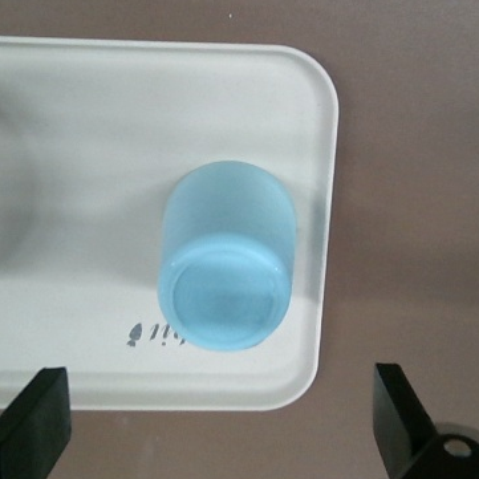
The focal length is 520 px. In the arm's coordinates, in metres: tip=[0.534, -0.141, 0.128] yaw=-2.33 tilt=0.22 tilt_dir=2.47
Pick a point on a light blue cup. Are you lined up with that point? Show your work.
Light blue cup: pixel (230, 218)
Spot straight below the gripper: (228, 296)
Gap right in the image ≈ 0.001 m
Gap up in the image ≈ 0.025 m
Image right, in the arm's axes = (cos(yaw), sin(yaw)) = (cos(-2.33), sin(-2.33)) = (-0.688, -0.725)
Image up, in the arm's axes = (-sin(yaw), cos(yaw)) = (0.725, -0.688)
Move = gap right * image right + gap up * image up = 0.001 * (-0.688, -0.725) + 0.025 * (0.725, -0.688) = (0.017, -0.018) m
New position = tip + move = (0.534, -0.141) + (0.017, -0.018) = (0.551, -0.159) m
Length of the move = sqrt(0.017^2 + (-0.018)^2) = 0.025 m
Lined up (within 0.02 m)? 0.025 >= 0.02, so no
